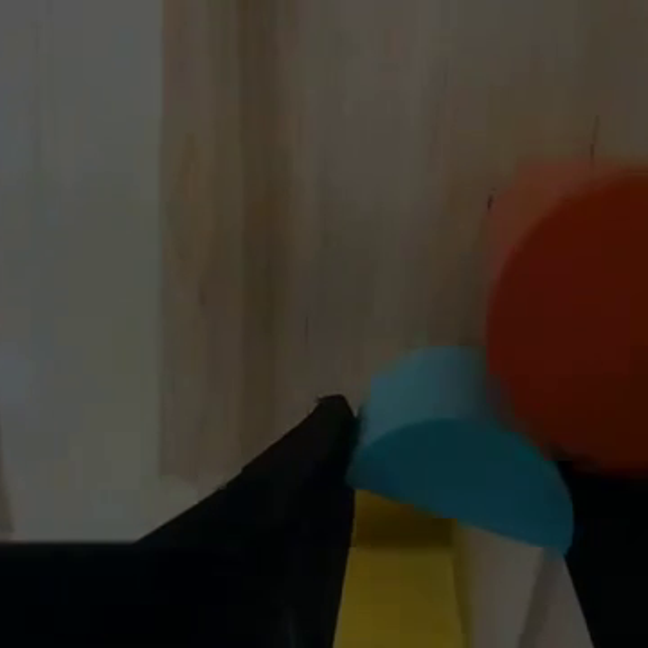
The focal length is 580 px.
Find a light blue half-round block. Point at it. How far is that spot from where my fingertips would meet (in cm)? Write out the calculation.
Where the fingertips would meet: at (458, 432), depth ≈ 11.0 cm
Light blue half-round block: at (441, 458), depth ≈ 8.1 cm
Ahead = object depth - fingertip depth = 8.1 - 11.0 = -2.9 cm
Right of the fingertips ≈ -0.5 cm
Down from the fingertips ≈ -0.1 cm
Total distance = √(ahead² + right² + down²) = √((-2.9)² + (-0.5)² + (-0.1)²) = 2.9 cm
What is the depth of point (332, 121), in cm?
11.2
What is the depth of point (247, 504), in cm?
6.5
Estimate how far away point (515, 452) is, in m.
0.08
